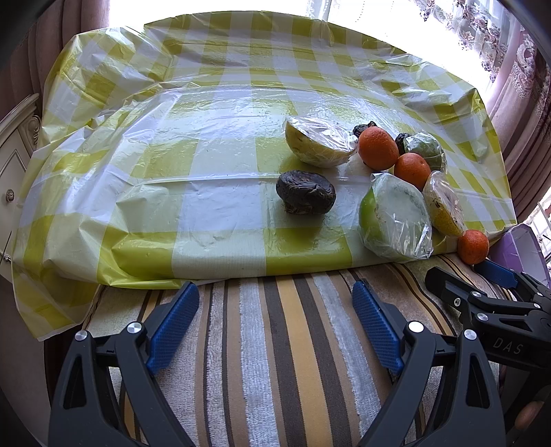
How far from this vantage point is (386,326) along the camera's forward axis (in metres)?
0.073

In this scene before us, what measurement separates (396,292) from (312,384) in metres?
0.081

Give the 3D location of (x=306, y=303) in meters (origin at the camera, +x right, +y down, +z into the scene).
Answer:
(0.017, 0.043, 0.115)

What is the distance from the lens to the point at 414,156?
165 millimetres

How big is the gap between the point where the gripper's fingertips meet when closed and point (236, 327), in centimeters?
4.0

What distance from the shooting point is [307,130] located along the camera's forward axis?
6.06 inches

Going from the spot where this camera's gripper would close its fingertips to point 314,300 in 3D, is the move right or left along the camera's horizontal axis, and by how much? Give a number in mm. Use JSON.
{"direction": "right", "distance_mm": 22}

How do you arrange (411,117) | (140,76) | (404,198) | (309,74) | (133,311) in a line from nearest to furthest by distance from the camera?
1. (133,311)
2. (404,198)
3. (140,76)
4. (411,117)
5. (309,74)

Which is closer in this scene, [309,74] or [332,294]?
[332,294]

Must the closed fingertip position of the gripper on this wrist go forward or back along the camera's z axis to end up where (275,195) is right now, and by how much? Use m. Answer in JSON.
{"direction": "forward", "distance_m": 0.026}

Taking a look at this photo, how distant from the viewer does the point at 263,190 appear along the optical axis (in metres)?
0.158

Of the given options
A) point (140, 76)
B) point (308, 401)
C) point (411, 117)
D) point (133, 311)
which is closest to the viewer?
point (308, 401)

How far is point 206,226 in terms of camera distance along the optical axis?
0.135 metres

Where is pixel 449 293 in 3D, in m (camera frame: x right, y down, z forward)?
(0.110, 0.042, 0.097)

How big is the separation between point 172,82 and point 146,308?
37.9 cm

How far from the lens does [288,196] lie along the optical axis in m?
0.129

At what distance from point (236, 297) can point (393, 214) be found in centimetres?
10.6

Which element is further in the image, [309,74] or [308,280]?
[309,74]

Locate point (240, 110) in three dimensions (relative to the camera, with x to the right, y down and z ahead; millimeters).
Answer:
(-45, -148, 235)

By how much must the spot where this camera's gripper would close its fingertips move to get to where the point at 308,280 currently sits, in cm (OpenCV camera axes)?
(2.0, -0.3, -0.4)

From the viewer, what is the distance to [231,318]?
4.16 inches

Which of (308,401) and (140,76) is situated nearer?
(308,401)

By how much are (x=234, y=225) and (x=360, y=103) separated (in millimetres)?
340

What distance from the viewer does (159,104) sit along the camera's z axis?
237 mm

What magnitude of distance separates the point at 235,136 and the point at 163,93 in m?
0.208

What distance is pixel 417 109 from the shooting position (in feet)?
1.245

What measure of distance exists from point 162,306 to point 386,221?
0.416ft
